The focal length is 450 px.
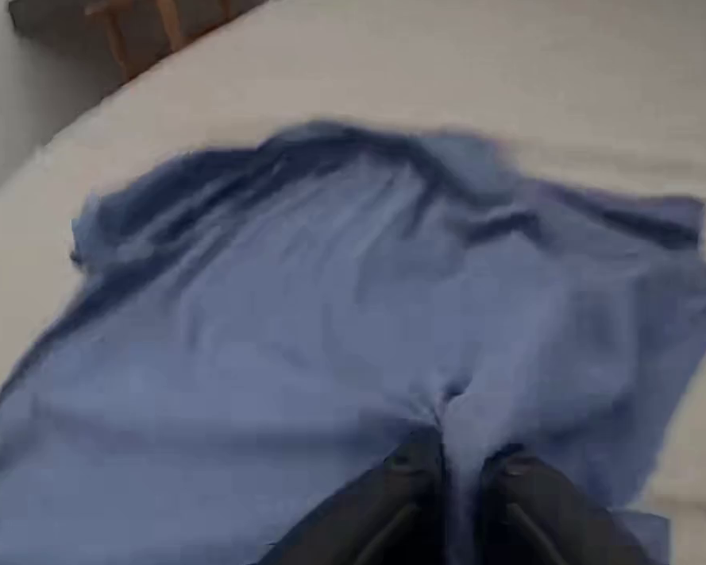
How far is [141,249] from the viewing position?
0.977 ft

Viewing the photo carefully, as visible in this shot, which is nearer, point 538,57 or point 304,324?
point 304,324

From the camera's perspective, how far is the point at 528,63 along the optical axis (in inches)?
16.60

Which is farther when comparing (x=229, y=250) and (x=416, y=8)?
(x=416, y=8)

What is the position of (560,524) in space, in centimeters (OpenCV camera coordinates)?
(3.4, 4.4, 6.7)

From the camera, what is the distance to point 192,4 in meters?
1.107

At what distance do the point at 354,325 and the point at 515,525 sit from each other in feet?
0.518

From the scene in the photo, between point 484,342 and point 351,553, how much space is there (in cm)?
14.7

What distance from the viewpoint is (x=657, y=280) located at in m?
0.205

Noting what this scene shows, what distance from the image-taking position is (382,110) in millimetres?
400

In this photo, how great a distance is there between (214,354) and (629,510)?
209 mm

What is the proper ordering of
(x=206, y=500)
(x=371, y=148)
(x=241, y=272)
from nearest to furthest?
(x=206, y=500) → (x=241, y=272) → (x=371, y=148)

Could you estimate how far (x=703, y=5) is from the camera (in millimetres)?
512

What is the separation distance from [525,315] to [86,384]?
0.790 feet

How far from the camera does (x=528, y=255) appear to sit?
22.5 cm

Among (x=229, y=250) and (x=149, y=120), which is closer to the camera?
(x=229, y=250)

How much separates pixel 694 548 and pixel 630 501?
36 millimetres

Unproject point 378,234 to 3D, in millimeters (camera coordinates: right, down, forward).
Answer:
(15, -29, 268)

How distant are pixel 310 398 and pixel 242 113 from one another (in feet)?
1.193

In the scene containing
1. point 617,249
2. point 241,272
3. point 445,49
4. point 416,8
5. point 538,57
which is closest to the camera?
point 617,249

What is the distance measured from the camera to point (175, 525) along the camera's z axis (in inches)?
6.79

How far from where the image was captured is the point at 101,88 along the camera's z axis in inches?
63.07

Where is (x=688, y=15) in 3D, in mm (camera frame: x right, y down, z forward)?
(508, -423, 483)
